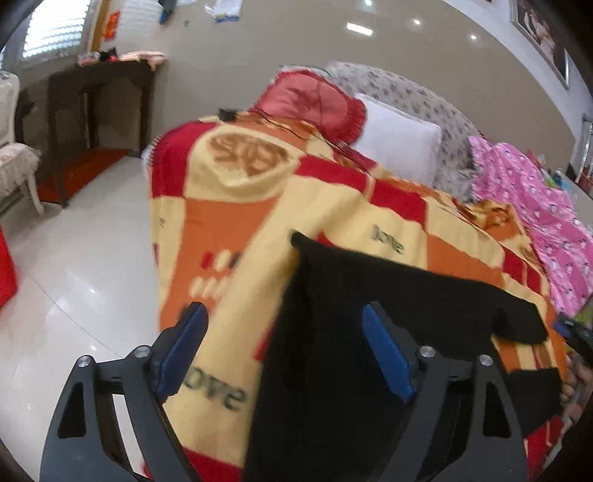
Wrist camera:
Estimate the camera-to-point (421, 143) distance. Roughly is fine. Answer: ~74 cm
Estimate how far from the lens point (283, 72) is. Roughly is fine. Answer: ~80 cm
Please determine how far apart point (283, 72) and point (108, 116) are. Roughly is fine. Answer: ~163 cm
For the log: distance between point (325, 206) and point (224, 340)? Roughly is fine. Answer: ~20 cm
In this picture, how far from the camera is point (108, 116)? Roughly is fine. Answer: ~129 cm
